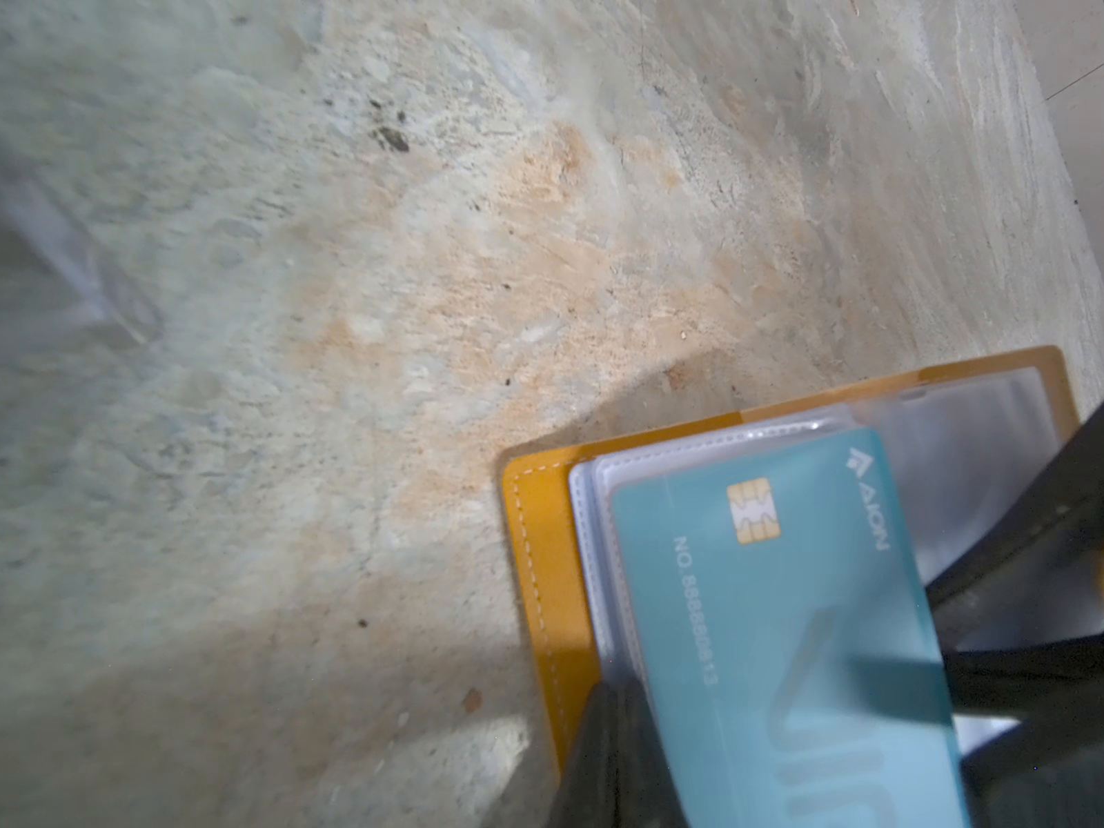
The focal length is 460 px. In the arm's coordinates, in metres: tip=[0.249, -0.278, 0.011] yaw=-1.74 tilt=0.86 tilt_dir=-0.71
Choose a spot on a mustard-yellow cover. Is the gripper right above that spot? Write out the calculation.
Mustard-yellow cover: pixel (541, 573)
Where the gripper would land: (590, 698)
Gap right in the picture: about -0.014 m
Gap up in the picture: about 0.025 m
Picture right, in the arm's axes = (cos(yaw), sin(yaw)) = (cos(-1.74), sin(-1.74)) = (-0.168, -0.986)
Picture up, in the arm's axes = (-sin(yaw), cos(yaw)) = (0.986, -0.168)
Move = gap right * picture right + gap up * picture up = -0.014 * (-0.168, -0.986) + 0.025 * (0.986, -0.168) = (0.027, 0.010) m
Target = tip + move = (0.249, -0.278) + (0.027, 0.010) = (0.276, -0.268) m
Length of the move = sqrt(0.027^2 + 0.010^2) = 0.029 m
Lined up (within 0.02 m)? 0.029 >= 0.02, so no
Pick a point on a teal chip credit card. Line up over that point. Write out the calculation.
Teal chip credit card: pixel (764, 609)
Where the gripper would land: (590, 698)
Gap right in the picture: about 0.019 m
Gap up in the picture: about 0.018 m
Picture right, in the arm's axes = (cos(yaw), sin(yaw)) = (cos(-1.74), sin(-1.74)) = (-0.168, -0.986)
Picture up, in the arm's axes = (-sin(yaw), cos(yaw)) = (0.986, -0.168)
Move = gap right * picture right + gap up * picture up = 0.019 * (-0.168, -0.986) + 0.018 * (0.986, -0.168) = (0.015, -0.022) m
Target = tip + move = (0.249, -0.278) + (0.015, -0.022) = (0.264, -0.300) m
Length of the move = sqrt(0.015^2 + (-0.022)^2) = 0.027 m
Lined up before the move (within 0.02 m)? 0.027 >= 0.02, so no
